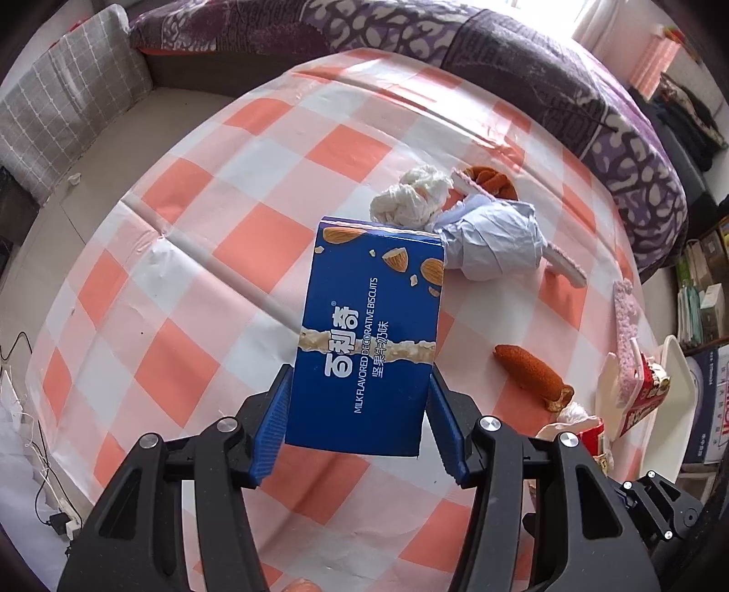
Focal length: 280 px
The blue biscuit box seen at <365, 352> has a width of 2.1 inches.
